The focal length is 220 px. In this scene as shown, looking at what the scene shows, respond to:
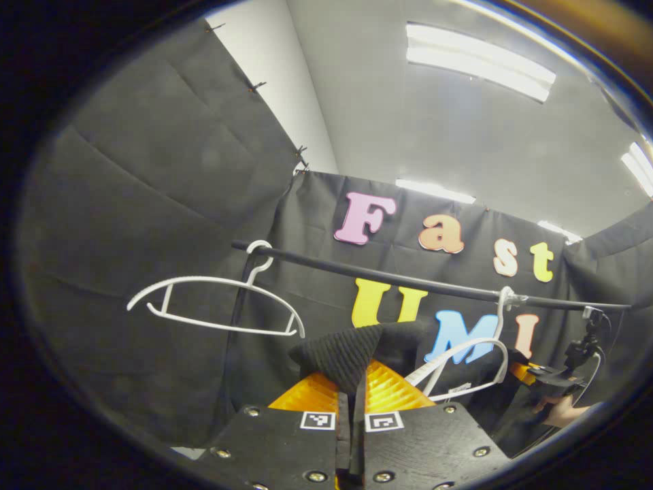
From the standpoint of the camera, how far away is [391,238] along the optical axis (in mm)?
1040

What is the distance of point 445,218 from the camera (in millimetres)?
981

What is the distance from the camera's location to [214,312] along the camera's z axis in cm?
81.0

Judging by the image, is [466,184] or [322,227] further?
[466,184]

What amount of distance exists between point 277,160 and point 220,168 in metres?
0.451

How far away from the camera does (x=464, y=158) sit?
215.1 cm

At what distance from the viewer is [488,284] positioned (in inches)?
29.03

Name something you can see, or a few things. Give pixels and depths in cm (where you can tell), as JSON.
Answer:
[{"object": "black rail", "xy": [392, 277], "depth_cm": 31.1}, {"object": "white hanger", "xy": [470, 364]}, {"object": "black knit garment", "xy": [341, 353], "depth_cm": 10.7}]

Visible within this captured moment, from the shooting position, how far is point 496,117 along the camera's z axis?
4.503 ft

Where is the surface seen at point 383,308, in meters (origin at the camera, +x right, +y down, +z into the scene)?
(0.239, 0.307, 0.859)

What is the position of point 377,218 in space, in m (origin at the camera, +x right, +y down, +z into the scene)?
(0.264, -0.161, 1.108)

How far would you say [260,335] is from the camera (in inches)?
32.74

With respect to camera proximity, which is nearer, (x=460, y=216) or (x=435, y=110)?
(x=460, y=216)

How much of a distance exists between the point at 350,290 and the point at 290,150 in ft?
3.505

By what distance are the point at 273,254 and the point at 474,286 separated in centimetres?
85.2

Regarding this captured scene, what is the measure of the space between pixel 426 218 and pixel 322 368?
3.539 feet

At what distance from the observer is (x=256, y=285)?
0.978m

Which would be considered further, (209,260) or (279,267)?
(279,267)
